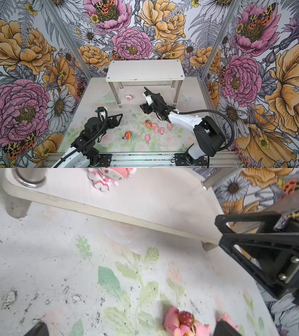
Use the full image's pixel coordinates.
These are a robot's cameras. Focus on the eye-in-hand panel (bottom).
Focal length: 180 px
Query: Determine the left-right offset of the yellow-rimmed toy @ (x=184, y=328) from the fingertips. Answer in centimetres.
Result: 8.0cm right
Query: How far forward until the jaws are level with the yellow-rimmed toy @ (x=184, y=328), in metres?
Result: 0.120m
